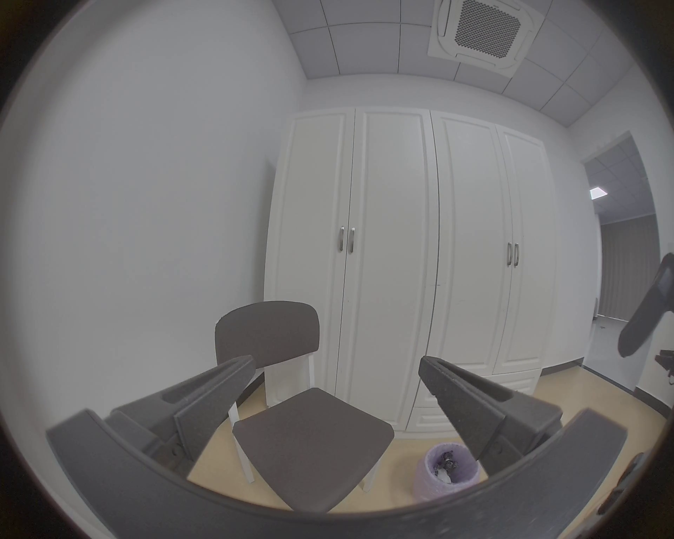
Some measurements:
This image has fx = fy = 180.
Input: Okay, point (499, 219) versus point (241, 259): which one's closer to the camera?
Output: Point (499, 219) is the nearer one.
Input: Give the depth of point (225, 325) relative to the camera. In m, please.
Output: That's 0.434 meters.
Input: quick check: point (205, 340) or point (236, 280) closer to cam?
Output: Point (205, 340) is closest.
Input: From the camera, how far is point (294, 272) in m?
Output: I'd say 0.839 meters.
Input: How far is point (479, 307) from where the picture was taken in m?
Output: The camera is 0.686 meters from point (479, 307).
